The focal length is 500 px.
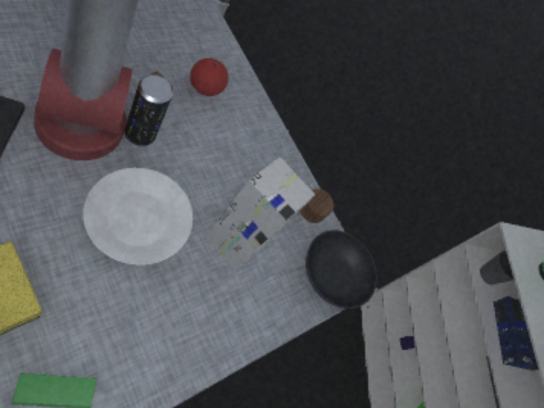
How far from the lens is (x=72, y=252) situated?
739 mm

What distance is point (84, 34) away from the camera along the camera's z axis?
0.597 m

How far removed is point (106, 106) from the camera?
71.7 centimetres

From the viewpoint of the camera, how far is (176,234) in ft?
2.618

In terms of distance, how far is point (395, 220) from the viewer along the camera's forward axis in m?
2.291

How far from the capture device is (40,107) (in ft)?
2.312

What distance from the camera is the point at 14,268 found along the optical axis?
0.673 metres
